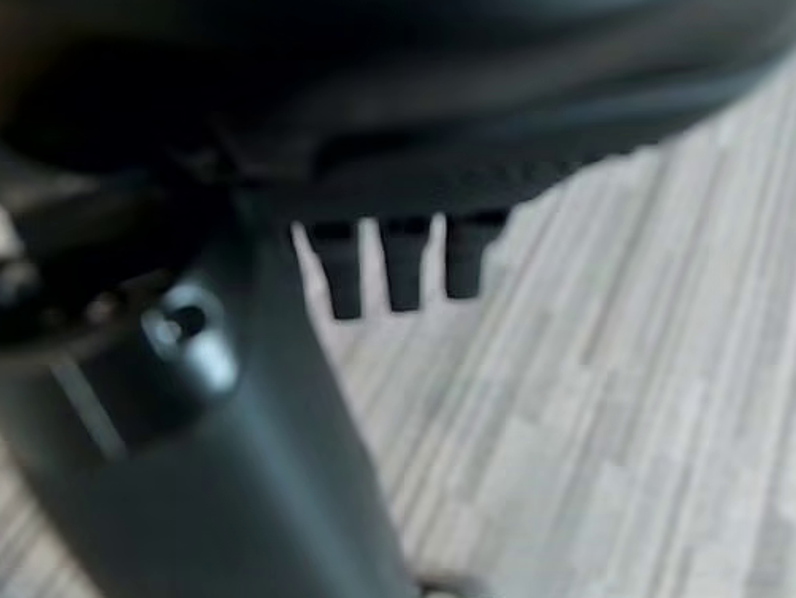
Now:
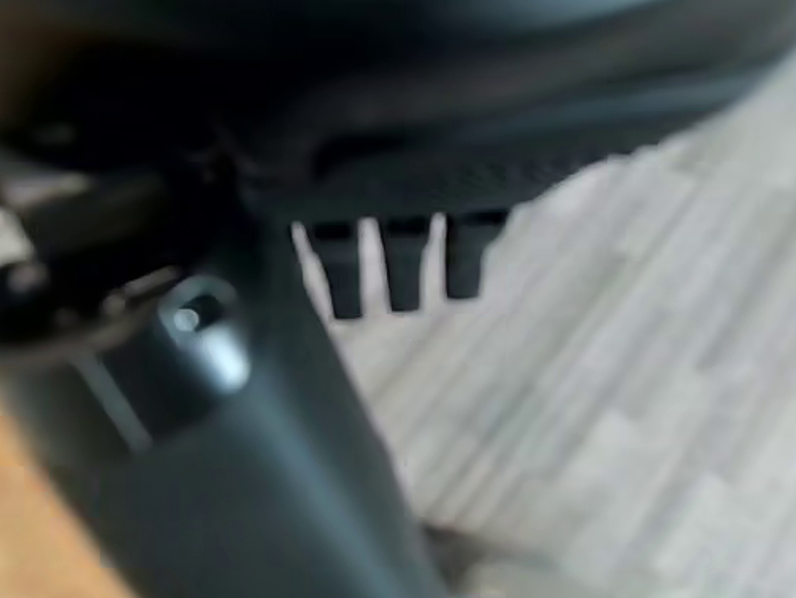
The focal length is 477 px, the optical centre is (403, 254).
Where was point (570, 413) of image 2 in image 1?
[468, 436]
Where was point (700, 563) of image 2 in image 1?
[606, 555]
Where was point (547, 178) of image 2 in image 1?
on the gripper
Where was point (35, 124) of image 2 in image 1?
on the gripper
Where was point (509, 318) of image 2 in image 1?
[399, 353]
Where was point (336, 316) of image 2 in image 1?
on the gripper
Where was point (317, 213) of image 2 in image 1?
on the gripper
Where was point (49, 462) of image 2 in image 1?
on the gripper
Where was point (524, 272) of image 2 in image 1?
hidden
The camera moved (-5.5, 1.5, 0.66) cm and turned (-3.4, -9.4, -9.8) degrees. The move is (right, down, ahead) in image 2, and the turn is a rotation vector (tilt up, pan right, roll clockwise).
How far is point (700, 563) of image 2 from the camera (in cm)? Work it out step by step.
Match in image 1: (606, 555)
Lens distortion: small
Corrected for the turn = (606, 555) rotated by (3.4, 9.4, 9.8) degrees = (639, 576)
Shift in x = 639 - 700 = -61 px
Pixels from centre = 639 - 403 = 236 px
Depth = (focal length × move right - pixels from centre × move ahead) / shift = (477 × (-5.5) - 236 × 0.66) / (-61) = (-2623.5 - 155.76) / (-61) = -2779.26 / (-61) = 45.6 cm
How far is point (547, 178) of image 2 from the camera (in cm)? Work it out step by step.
Match in image 1: it moves with the camera, so can't triangulate
Depth by eye ≈ 6.4 cm
